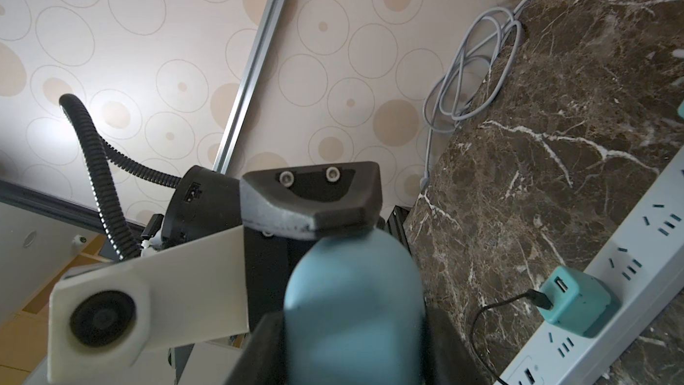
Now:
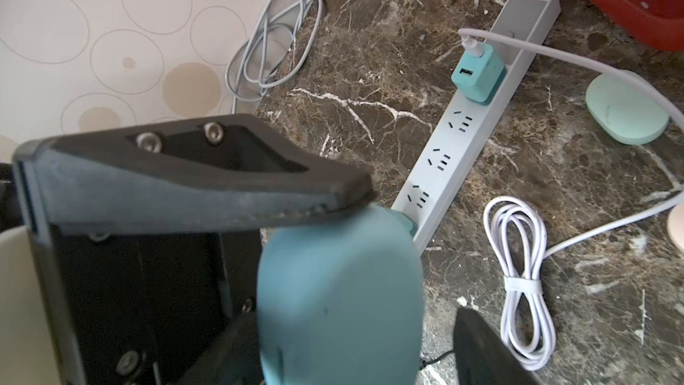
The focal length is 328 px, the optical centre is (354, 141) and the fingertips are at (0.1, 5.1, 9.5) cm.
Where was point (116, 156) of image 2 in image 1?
[257, 183]
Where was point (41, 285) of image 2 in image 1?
[244, 258]
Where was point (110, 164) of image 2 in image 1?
[253, 188]
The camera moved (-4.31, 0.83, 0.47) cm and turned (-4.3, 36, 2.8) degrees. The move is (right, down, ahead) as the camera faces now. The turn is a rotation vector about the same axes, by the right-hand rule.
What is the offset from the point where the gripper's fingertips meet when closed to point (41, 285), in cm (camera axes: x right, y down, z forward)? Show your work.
Same point in image 1: (244, 258)
Lens distortion: small
Corrected for the turn = (244, 258) rotated by (4.3, -36, -2.8) degrees = (-82, 306)
Parallax in x = -82 - 41 = -123 px
Pixels from centre = -82 - 354 = -436 px
Depth = (focal length * move right - pixels from centre * move ahead) / parallax = (328 * (-4.31) - (-436) * 0.47) / (-123) = (-1413.68 - (-204.92)) / (-123) = -1208.76 / (-123) = 9.8 cm
Right of the camera ~ -9.4 cm
Down from the camera ~ 4.0 cm
From the fingertips = (right, down, depth) - fingertips = (-9.4, 4.0, 9.8) - (0.1, 5.1, 9.5) = (-9.5, -1.1, 0.3) cm
Between the fingers? no
